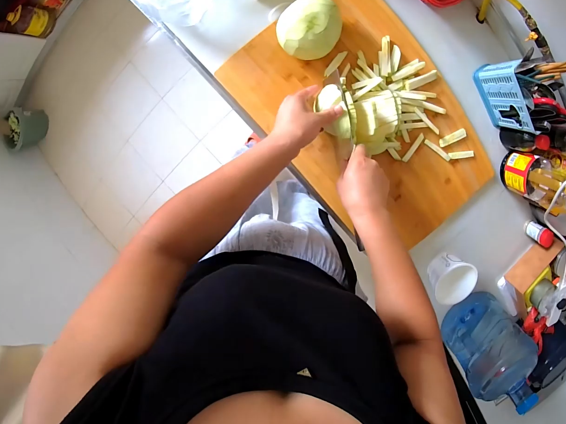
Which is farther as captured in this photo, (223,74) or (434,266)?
(434,266)

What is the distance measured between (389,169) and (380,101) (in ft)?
0.47

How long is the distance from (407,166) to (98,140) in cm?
154.9

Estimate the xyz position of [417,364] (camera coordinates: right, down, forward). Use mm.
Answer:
(153, 181, 269)

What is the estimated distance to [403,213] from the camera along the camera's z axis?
0.57 m

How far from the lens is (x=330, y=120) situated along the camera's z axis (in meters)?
0.41

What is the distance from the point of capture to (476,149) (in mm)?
509

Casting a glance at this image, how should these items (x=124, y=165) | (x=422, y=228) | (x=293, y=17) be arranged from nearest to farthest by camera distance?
(x=293, y=17)
(x=422, y=228)
(x=124, y=165)

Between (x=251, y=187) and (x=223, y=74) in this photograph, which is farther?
(x=223, y=74)

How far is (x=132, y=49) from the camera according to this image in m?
1.17

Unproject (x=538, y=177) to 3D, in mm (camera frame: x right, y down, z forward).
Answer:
(538, -61, 414)

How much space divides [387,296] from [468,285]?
35.8 centimetres

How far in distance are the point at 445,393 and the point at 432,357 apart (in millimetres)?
62

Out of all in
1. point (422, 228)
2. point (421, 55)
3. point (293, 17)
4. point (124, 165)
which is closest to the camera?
point (293, 17)

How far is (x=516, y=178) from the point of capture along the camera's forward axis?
0.47 m

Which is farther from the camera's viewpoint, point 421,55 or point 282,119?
point 421,55

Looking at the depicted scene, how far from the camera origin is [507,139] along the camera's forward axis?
1.603ft

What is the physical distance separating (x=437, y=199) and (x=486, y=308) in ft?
1.36

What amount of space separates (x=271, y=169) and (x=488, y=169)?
0.51 metres

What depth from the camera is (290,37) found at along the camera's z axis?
393mm

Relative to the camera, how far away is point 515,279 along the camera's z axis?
1.872 ft

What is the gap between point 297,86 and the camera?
1.587 ft

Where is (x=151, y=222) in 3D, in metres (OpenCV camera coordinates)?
(-0.156, 0.015, 0.312)
